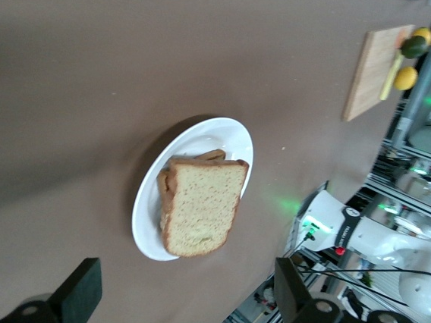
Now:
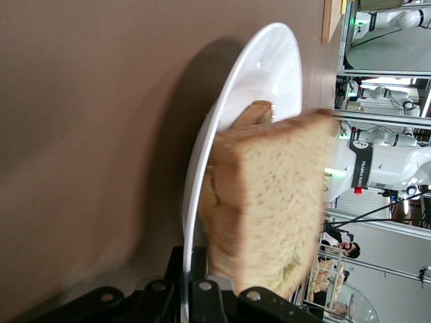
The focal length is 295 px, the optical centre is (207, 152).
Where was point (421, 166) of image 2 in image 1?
[398, 250]
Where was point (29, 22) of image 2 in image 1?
[111, 111]
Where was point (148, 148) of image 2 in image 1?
[141, 155]
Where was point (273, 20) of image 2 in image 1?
[258, 106]
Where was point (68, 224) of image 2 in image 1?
[101, 171]
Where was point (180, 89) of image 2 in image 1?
[165, 136]
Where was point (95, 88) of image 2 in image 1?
[125, 130]
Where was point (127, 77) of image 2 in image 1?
[139, 128]
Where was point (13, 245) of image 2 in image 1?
[85, 169]
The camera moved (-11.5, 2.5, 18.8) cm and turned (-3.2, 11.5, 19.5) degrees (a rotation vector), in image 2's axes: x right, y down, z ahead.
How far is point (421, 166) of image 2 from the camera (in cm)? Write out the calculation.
Match in image 1: (398, 250)
Lens distortion: small
With the camera's turn undone = (398, 250) rotated by (3.2, -11.5, -19.5) degrees = (338, 171)
Shift in x = 338 − 421 = -83 px
Pixels from centre = 338 − 207 = 131 px
Depth = (focal length × move right − pixels from centre × move ahead) / shift = (295 × (-11.5) − 131 × 18.8) / (-83) = (-3392.5 − 2462.8) / (-83) = -5855.3 / (-83) = 70.5 cm
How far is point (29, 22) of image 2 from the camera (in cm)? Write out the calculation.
Match in image 1: (111, 111)
Lens distortion: small
With the camera's turn undone = (111, 111) rotated by (3.2, -11.5, -19.5) degrees = (28, 138)
Shift in y = 138 − 22 = 116 px
Pixels from centre = 138 − 152 = -14 px
Depth = (focal length × move down − pixels from centre × move ahead) / shift = (295 × 2.5 − (-14) × 18.8) / 116 = (737.5 − (-263.2)) / 116 = 1000.7 / 116 = 8.6 cm
